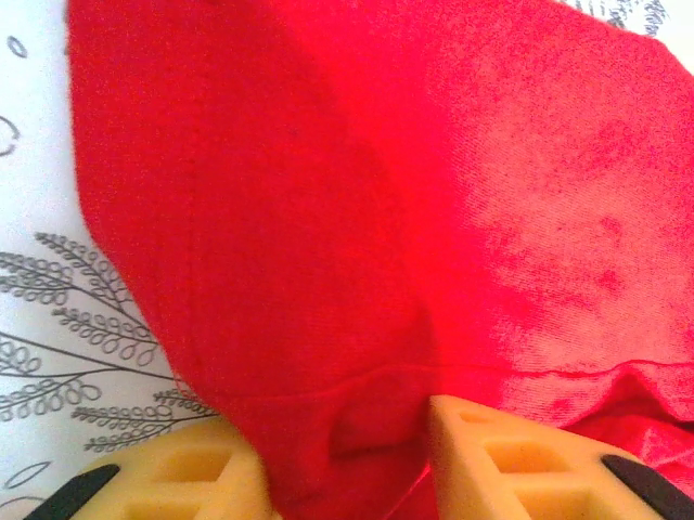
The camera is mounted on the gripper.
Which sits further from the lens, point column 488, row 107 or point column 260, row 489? point column 488, row 107
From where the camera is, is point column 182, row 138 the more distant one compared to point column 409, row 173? no
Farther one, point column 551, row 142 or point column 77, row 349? point column 551, row 142
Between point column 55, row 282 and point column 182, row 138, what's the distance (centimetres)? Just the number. 3.3
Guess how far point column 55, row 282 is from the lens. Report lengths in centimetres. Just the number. 7.1
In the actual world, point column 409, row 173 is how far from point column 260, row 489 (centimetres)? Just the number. 6.8
